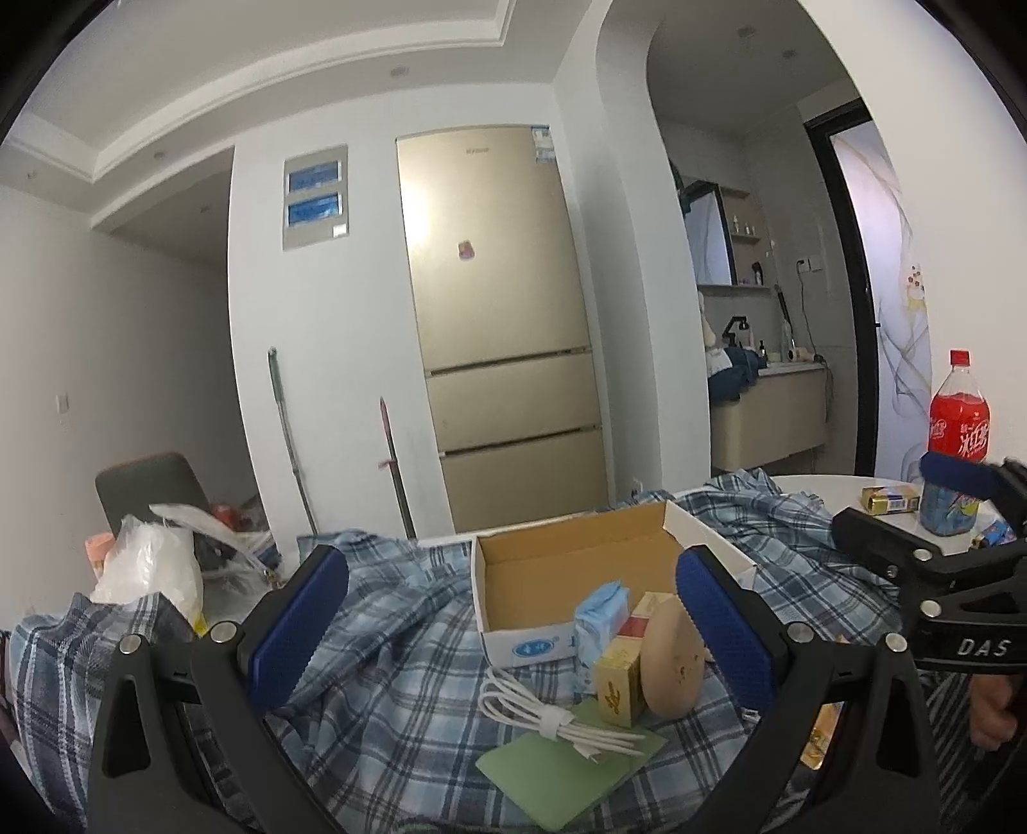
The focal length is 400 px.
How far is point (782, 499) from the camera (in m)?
0.39
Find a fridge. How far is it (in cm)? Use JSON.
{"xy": [490, 244], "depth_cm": 110.3}
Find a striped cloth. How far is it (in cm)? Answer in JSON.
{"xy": [383, 728], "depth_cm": 20.1}
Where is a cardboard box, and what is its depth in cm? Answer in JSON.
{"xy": [618, 670], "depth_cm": 18.9}
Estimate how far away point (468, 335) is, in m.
1.14
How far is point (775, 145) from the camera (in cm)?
144.0
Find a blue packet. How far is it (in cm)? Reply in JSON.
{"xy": [601, 615], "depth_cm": 21.9}
